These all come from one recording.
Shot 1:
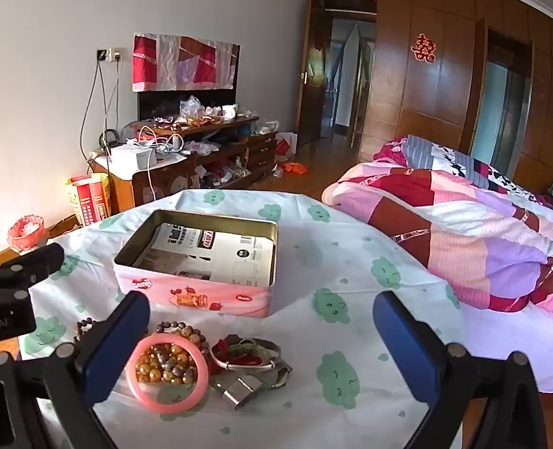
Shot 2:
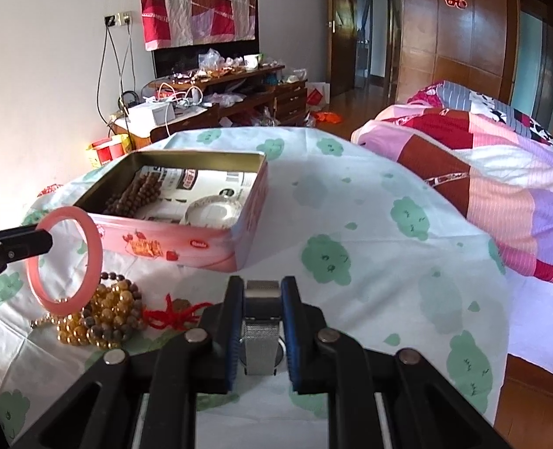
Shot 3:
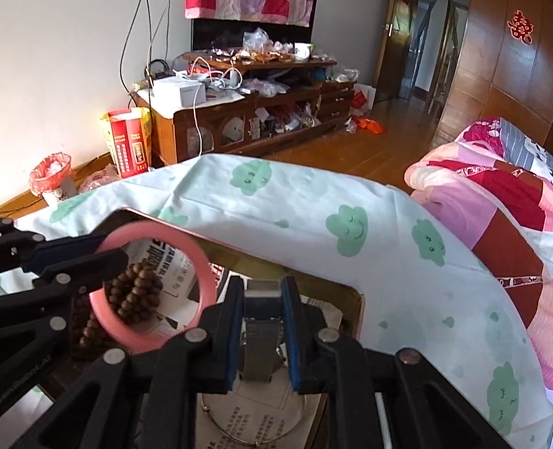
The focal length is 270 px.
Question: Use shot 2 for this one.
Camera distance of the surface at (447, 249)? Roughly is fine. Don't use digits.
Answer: Twenty-three centimetres.

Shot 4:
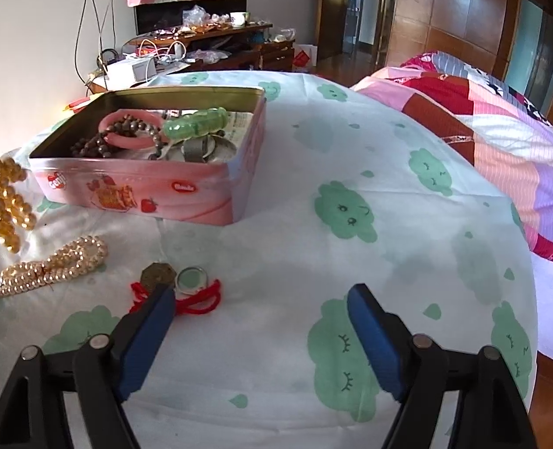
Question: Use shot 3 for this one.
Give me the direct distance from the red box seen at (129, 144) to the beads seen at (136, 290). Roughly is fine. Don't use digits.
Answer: One hundred fifteen centimetres.

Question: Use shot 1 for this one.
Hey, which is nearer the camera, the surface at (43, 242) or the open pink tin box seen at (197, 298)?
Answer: The open pink tin box seen at (197, 298).

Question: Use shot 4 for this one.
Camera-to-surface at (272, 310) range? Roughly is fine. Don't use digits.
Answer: Fourteen centimetres.

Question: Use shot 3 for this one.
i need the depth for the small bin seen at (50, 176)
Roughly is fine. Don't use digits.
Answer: Eighty-three centimetres.

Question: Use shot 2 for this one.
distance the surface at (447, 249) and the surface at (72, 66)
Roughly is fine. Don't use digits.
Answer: One hundred sixty-five centimetres.

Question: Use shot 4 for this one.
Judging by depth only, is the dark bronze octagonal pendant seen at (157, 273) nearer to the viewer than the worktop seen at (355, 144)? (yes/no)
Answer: Yes.

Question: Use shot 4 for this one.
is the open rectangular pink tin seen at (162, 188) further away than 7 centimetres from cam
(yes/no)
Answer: Yes.

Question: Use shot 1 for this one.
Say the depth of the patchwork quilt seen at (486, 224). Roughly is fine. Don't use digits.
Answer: Sixty centimetres.

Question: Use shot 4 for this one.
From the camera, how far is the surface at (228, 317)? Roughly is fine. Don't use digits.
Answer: Thirteen centimetres.

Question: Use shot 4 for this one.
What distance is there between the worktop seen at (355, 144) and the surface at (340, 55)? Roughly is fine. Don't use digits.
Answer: Three hundred eighty-eight centimetres.

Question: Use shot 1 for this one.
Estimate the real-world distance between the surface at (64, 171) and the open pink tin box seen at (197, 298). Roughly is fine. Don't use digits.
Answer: One hundred forty-four centimetres.

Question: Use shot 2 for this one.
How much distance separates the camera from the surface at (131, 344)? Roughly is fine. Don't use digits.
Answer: Seventeen centimetres.

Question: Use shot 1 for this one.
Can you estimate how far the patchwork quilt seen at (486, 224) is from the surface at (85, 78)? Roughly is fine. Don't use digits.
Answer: One hundred eighty-eight centimetres.

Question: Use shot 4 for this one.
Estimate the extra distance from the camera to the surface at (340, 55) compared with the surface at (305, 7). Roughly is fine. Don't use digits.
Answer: One hundred nine centimetres.

